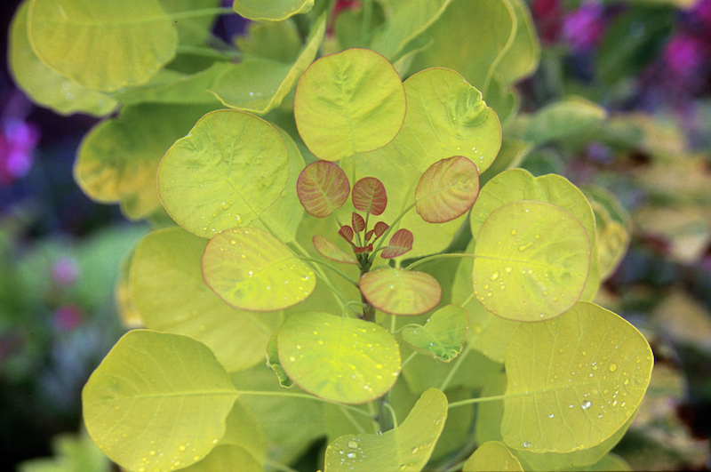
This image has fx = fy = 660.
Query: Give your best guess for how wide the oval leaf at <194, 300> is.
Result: 45 millimeters.
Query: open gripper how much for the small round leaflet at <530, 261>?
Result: 43 millimeters.
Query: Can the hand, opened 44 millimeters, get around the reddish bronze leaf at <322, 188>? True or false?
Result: True.
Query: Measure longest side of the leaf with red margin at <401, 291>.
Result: 28 millimeters.
